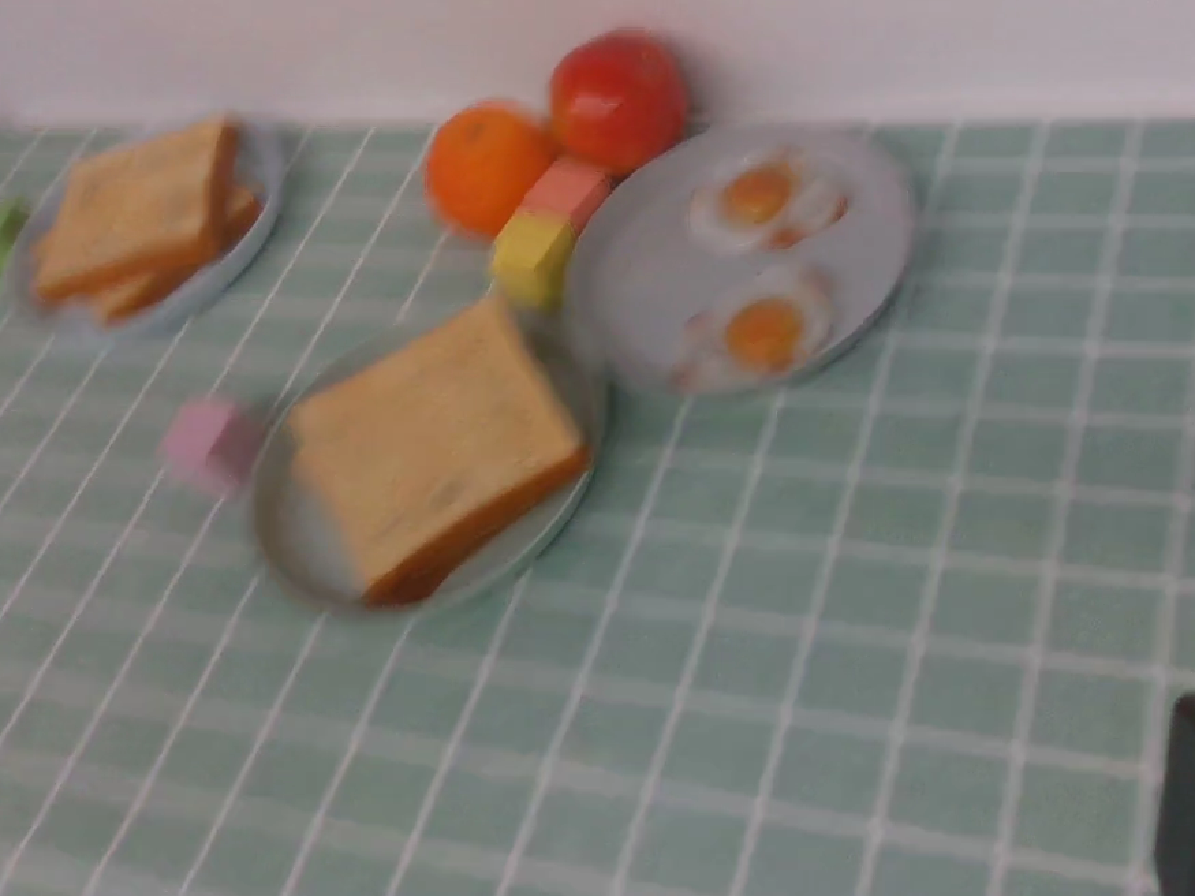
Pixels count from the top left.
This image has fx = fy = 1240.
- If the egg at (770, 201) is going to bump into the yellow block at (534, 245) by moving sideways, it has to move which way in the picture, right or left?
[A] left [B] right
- [A] left
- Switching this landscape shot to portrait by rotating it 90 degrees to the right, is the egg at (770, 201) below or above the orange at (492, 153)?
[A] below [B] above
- [A] below
